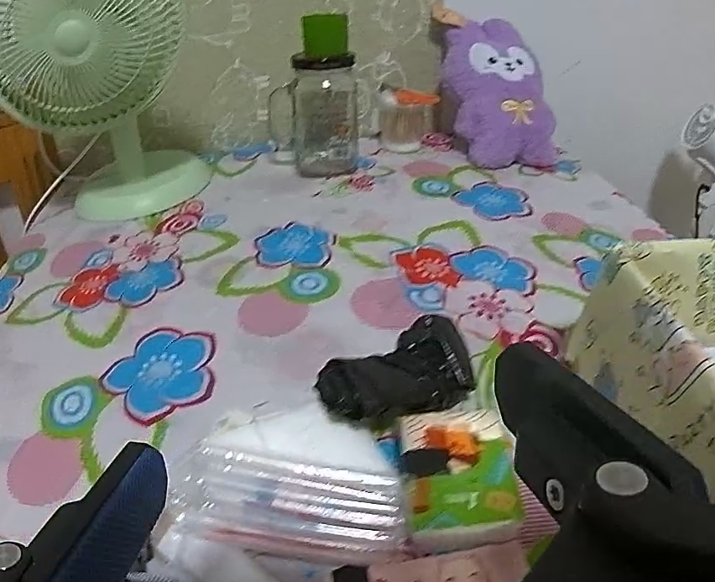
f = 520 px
**I'd like the distance from the camera to the spot at (181, 224). Answer in inches. Reply in plain English.**
Approximately 20.0 in.

**How far does the spot at (91, 297) sit from the spot at (16, 481), in inches? Reply in plain English.**
About 7.5 in, straight-line.

**The spot at (195, 390) is how far from the camera, in inches? Reply in plain English.**
Maybe 12.5 in.

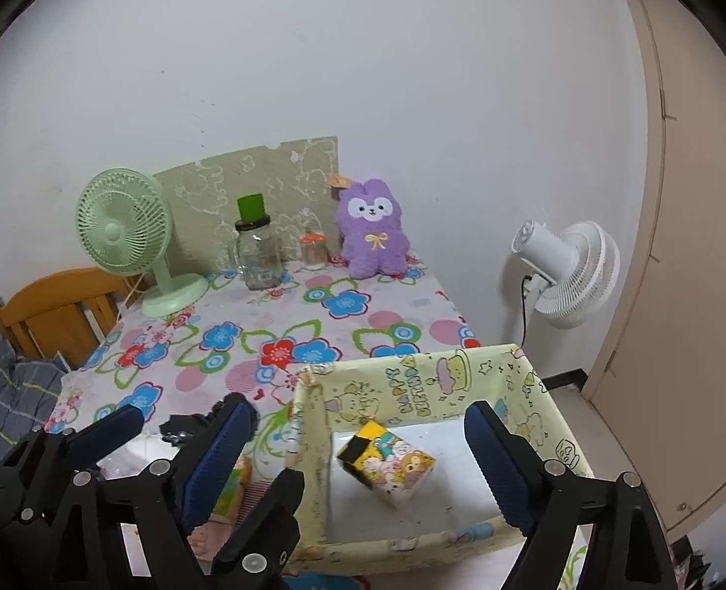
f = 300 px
**I'd like the distance from the camera to the spot at (284, 341). Answer in inches. Reply in plain English.**
Approximately 17.2 in.

**How far does the spot at (284, 341) sit from the spot at (363, 357), in inches? Reply in plain English.**
About 4.9 in, straight-line.

**The spot at (363, 357) is how far from the camera, in inches? Reply in plain English.**
Maybe 15.6 in.

